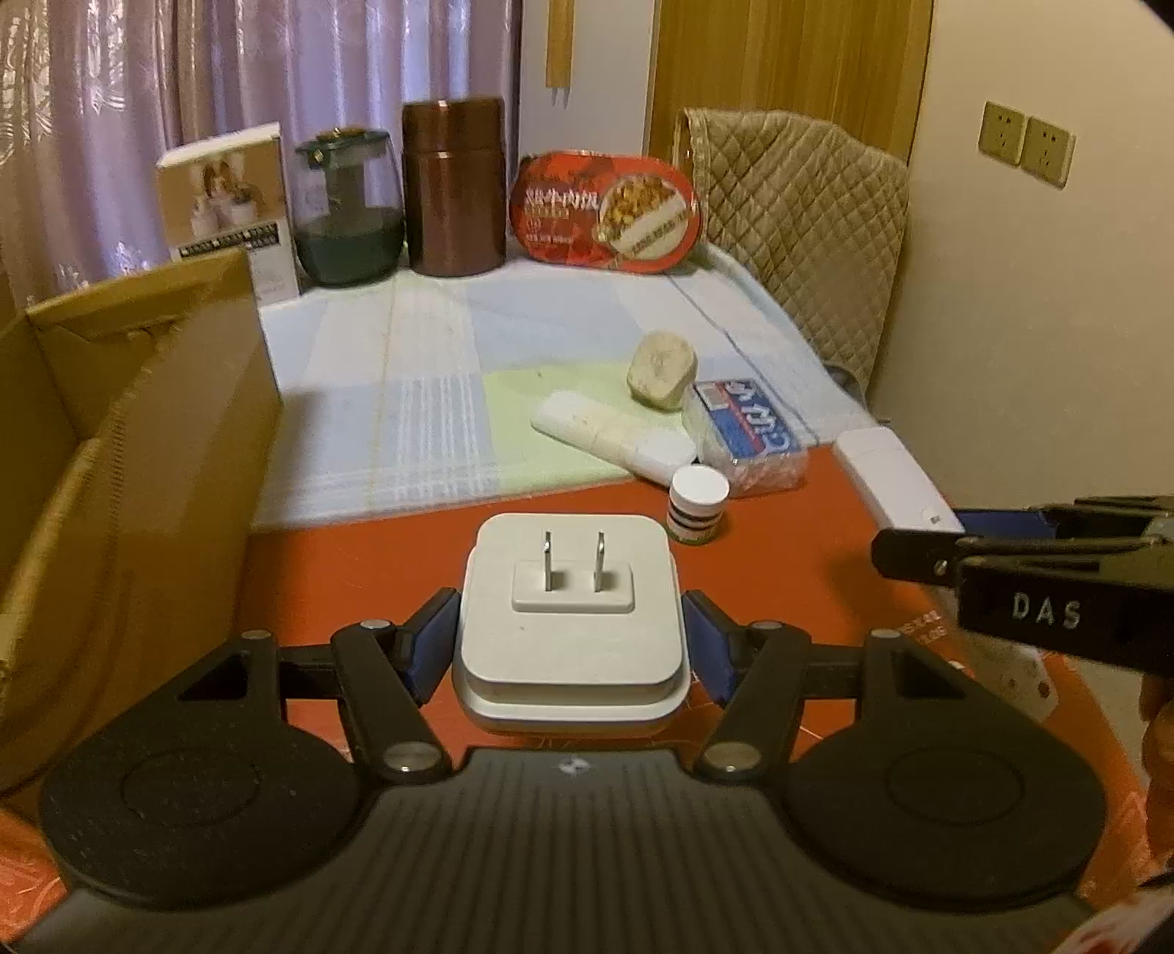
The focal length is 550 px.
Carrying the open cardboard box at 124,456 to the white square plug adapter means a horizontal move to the right in the frame.
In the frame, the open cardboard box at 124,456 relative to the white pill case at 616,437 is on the left.
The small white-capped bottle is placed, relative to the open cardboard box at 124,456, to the right in this shot.
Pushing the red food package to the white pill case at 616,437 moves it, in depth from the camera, closer
